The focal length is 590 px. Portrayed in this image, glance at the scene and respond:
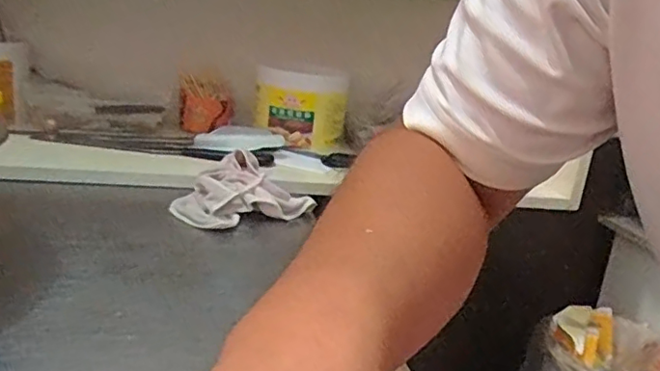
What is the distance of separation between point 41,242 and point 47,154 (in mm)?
227

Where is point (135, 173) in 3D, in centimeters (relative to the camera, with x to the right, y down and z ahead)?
(-23.8, -1.4, 72.5)

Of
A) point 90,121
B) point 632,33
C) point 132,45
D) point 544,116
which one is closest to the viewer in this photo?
point 632,33

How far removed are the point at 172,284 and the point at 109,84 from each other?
0.588 m

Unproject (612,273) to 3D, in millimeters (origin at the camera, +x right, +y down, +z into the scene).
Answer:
(606, 188, 1269)

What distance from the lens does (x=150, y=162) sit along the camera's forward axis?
761 millimetres

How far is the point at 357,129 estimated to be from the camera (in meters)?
0.971

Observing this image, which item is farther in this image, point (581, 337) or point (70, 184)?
point (581, 337)

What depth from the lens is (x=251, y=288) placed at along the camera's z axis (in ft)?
2.178

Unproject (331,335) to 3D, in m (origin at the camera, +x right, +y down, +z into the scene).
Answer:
(0.000, 0.044, 0.174)

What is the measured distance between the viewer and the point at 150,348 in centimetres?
61.0

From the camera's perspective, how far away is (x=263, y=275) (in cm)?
67.0

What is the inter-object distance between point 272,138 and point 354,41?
0.335 m

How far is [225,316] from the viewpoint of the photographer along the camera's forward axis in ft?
2.147

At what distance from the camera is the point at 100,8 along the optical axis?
2.424ft

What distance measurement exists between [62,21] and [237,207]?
35.3 cm

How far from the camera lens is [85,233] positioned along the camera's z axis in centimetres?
56.6

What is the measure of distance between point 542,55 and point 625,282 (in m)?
1.125

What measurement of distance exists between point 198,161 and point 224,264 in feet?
0.633

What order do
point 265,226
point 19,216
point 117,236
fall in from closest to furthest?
point 19,216, point 117,236, point 265,226

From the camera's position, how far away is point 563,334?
103.9 cm

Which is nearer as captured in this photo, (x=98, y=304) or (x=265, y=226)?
(x=98, y=304)

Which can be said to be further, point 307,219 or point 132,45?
point 132,45
